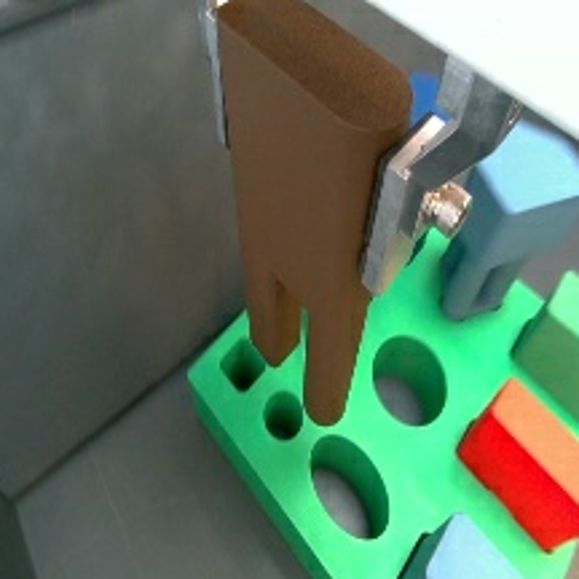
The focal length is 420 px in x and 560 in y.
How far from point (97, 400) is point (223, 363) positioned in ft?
0.327

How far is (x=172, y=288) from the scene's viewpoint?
13.10 inches

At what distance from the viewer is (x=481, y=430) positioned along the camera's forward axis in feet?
0.814

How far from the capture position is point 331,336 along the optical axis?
17.1 centimetres

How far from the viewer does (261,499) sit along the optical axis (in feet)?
0.949

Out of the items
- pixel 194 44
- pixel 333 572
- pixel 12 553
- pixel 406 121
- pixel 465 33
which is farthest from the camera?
pixel 194 44

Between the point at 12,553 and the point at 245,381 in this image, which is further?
the point at 245,381

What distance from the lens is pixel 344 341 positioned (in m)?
0.175

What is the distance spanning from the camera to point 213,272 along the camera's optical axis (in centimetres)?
34.9

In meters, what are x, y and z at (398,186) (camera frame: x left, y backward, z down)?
(-0.028, -0.108, -0.020)

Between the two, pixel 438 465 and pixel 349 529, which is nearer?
pixel 438 465

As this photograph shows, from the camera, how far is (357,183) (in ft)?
0.383

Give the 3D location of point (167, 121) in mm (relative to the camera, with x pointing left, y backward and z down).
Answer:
(93, -316, -96)

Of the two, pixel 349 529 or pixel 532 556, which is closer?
pixel 532 556

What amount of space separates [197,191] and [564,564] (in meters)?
0.307

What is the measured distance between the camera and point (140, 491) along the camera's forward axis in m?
0.303

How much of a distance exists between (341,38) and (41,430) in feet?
0.949

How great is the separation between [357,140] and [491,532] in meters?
0.228

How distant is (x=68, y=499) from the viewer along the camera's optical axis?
29.7cm

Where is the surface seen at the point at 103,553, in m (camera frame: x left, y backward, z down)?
(0.127, -0.283, 0.135)

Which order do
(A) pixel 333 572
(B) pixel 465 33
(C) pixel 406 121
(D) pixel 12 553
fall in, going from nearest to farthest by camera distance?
(B) pixel 465 33, (C) pixel 406 121, (A) pixel 333 572, (D) pixel 12 553

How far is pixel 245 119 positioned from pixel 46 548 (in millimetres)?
271
